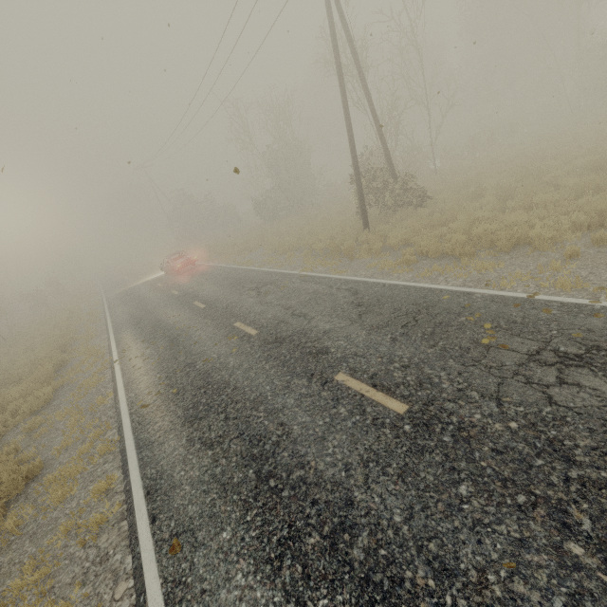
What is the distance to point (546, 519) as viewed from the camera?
2.71 m

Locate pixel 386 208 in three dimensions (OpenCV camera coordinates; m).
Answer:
(4.57, -5.25, 16.72)

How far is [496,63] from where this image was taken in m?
29.6

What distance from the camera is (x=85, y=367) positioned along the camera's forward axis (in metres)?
12.0

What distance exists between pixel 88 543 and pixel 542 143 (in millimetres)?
23343

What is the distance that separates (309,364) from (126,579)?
4.00 meters

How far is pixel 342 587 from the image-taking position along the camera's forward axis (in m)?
2.83

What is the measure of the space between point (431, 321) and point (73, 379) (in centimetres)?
1218

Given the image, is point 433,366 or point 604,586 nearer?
point 604,586

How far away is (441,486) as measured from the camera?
3.27m

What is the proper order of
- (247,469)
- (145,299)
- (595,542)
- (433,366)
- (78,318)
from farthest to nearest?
(78,318) → (145,299) → (433,366) → (247,469) → (595,542)

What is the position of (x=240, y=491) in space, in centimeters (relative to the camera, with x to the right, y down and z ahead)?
(-86, 258, 416)

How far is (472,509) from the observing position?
2977 millimetres

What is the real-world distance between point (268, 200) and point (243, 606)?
30.4 m

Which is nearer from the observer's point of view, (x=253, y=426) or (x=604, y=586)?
(x=604, y=586)

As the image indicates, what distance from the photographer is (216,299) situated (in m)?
12.9

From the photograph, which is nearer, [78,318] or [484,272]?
[484,272]

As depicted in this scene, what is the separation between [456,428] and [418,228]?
9.44m

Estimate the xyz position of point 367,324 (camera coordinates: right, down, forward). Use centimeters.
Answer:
(142, 47, 675)

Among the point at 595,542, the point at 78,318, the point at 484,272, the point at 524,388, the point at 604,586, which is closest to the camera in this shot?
the point at 604,586

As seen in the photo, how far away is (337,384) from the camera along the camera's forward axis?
531 centimetres

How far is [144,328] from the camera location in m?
13.0

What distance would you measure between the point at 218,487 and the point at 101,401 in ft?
19.7
